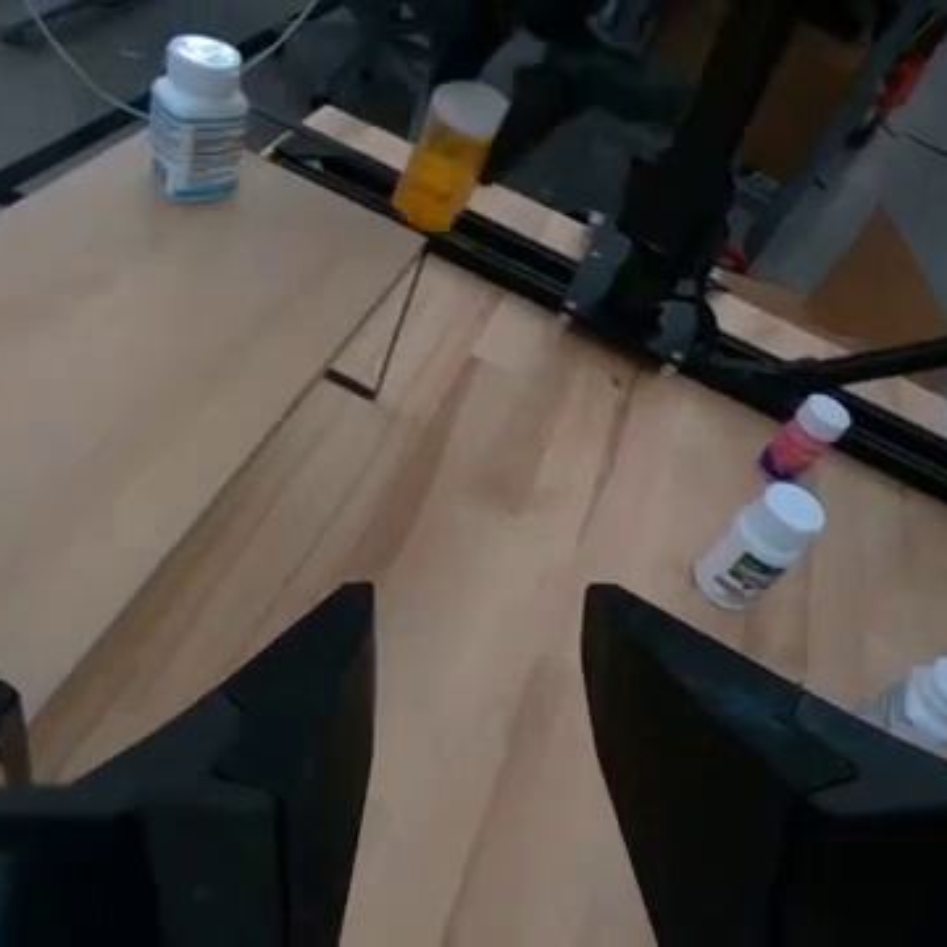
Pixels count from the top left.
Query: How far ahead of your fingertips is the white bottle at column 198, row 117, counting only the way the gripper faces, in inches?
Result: 16.5 inches forward.
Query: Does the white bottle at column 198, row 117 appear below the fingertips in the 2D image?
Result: No.
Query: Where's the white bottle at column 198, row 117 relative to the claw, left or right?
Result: Left, as far as I can tell.
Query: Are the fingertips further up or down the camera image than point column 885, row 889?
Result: In the camera image, the fingertips appear further up.
